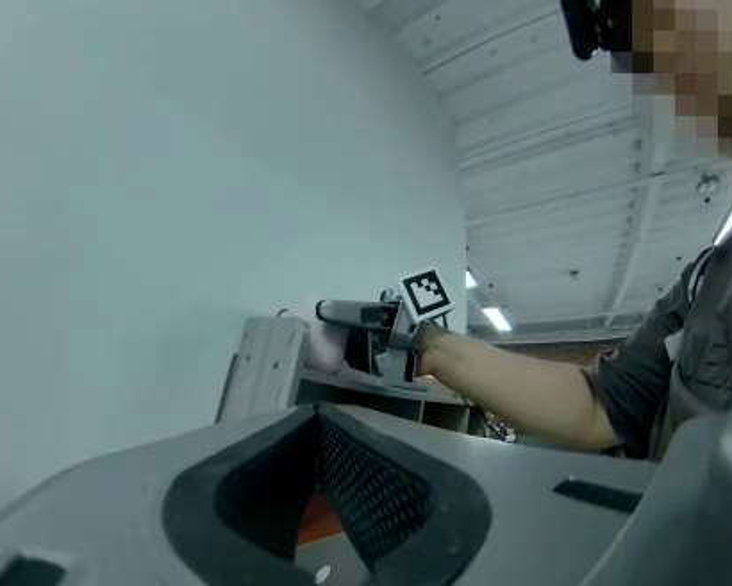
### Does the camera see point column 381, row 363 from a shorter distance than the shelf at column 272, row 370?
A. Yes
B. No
B

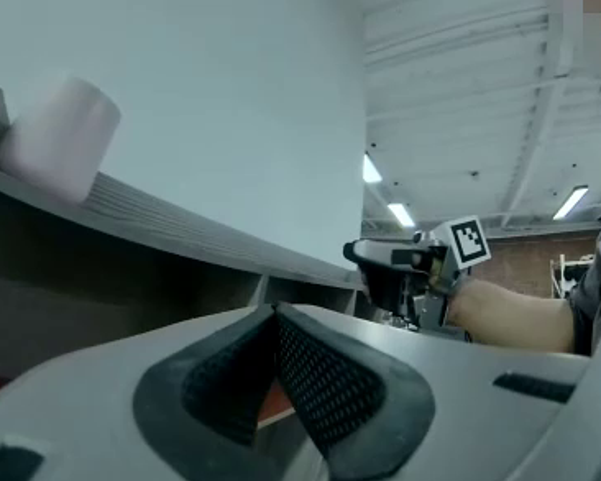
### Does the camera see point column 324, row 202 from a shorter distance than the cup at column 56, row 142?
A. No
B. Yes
A

